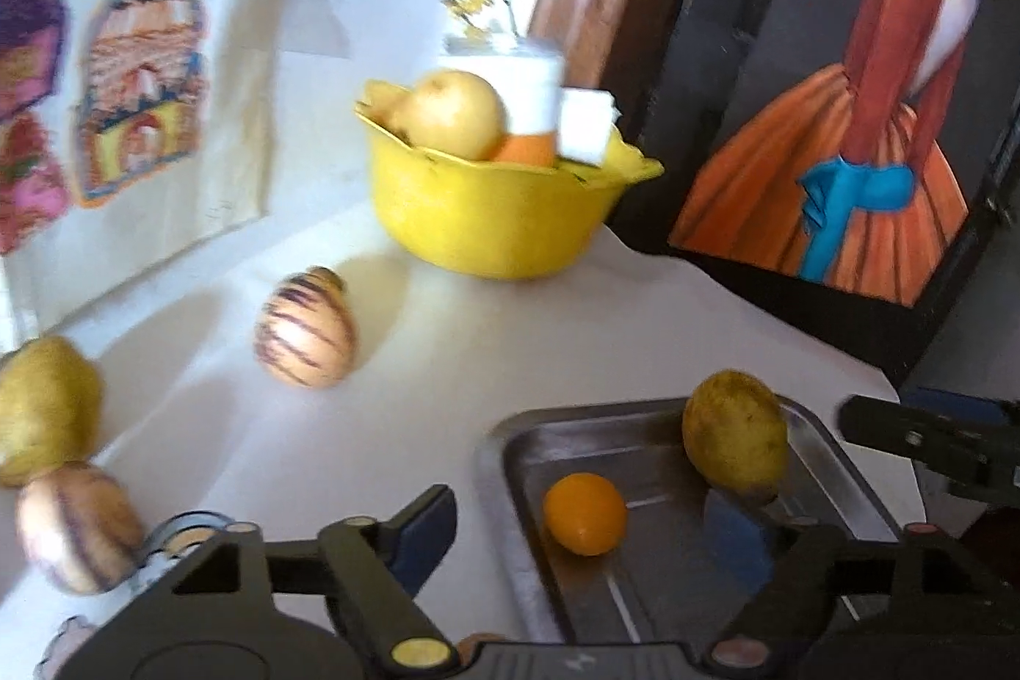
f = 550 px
How wide does the orange at (585, 512) measure?
1.3 in

Which is nearer to the camera, would you say: the orange at (585, 512) or the yellow bowl?
the orange

